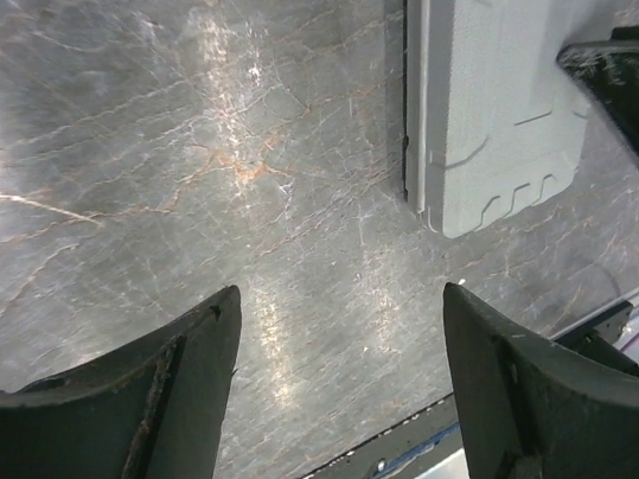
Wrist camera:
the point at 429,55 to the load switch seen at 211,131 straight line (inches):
not found
